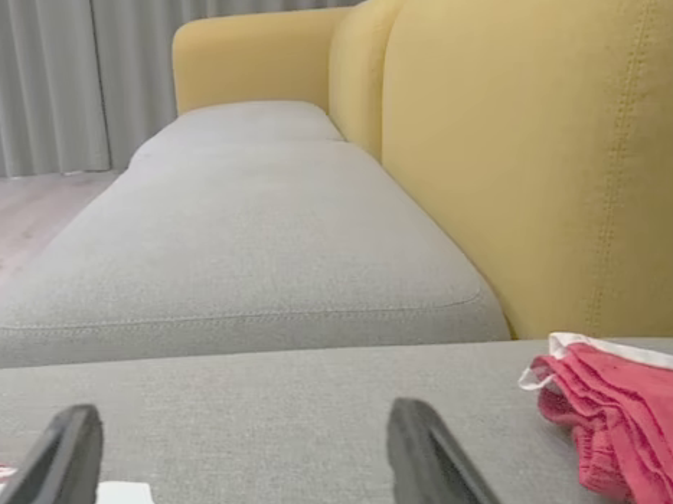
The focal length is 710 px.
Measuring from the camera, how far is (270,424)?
0.379 meters

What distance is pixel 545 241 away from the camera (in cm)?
71.8

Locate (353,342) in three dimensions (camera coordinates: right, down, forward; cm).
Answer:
(1.7, 8.8, 69.9)

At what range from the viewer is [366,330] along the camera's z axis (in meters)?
0.697

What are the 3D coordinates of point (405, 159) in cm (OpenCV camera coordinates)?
(12.5, -17.0, 141.5)

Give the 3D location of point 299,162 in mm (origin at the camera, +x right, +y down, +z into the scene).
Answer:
(-71, -161, 1344)

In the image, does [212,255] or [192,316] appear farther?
[212,255]

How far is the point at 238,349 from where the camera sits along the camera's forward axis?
27.10 inches

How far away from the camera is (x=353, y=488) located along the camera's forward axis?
32.1 cm

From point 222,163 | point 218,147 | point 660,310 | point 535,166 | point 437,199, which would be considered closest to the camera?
point 660,310

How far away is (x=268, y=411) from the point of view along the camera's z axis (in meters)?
0.394

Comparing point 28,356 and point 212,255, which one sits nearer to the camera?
point 28,356

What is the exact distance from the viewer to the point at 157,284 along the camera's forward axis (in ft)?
2.396

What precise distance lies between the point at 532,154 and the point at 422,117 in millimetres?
539

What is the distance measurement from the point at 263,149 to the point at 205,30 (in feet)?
5.457

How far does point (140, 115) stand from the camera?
3.830m

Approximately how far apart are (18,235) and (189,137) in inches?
39.58

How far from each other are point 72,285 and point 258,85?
2.344 metres

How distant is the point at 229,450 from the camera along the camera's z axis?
1.154ft

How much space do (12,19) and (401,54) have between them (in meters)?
2.864

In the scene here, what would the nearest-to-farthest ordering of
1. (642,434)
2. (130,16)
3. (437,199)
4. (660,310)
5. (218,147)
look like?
1. (642,434)
2. (660,310)
3. (437,199)
4. (218,147)
5. (130,16)

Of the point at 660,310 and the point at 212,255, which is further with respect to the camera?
the point at 212,255

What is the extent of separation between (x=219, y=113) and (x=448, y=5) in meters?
1.510
